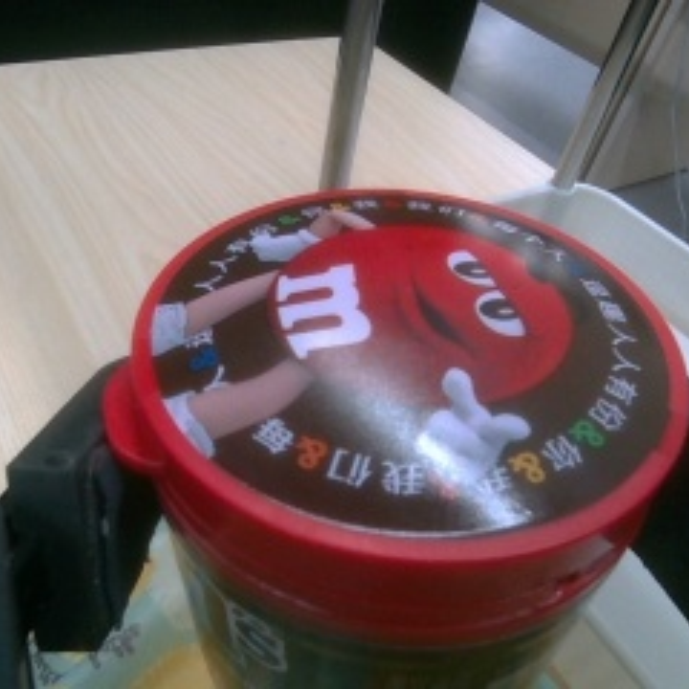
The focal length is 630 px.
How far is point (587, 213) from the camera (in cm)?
36.4
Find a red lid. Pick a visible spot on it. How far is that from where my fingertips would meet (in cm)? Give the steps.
Where the fingertips would meet: pixel (372, 392), depth ≈ 11.2 cm
Red lid: pixel (397, 400), depth ≈ 7.0 cm
Forward = object depth - fingertip depth = 7.0 - 11.2 = -4.2 cm
Right of the fingertips ≈ -0.1 cm
Down from the fingertips ≈ -0.2 cm
Straight-line distance = sqrt(forward^2 + right^2 + down^2) = sqrt((-4.2)^2 + (-0.1)^2 + (-0.2)^2) = 4.2 cm
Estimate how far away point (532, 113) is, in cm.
214.5
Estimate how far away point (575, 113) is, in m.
2.179
